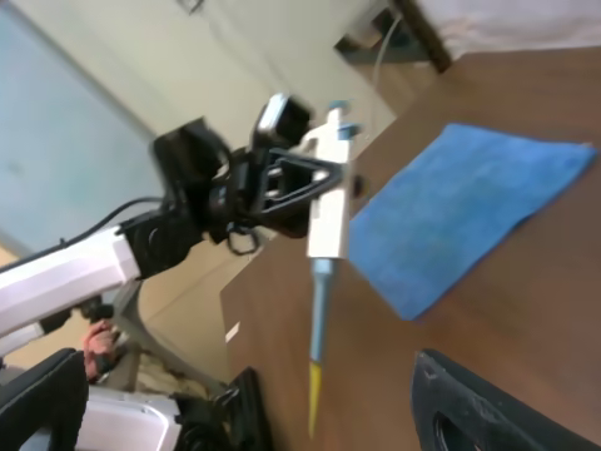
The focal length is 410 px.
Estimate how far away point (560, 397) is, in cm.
35.9
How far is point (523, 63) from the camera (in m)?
0.726
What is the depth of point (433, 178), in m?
0.700
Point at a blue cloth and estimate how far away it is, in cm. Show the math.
Position in the image: (487, 174)
Edge pixels: (367, 278), (525, 139)
Span in the image = √((525 - 367)² + (278 - 139)²) = 210 px
True span ≈ 30.6 cm
Distance = focal length × true span / span in the image = 410 × 30.6 / 210 = 59.7 cm
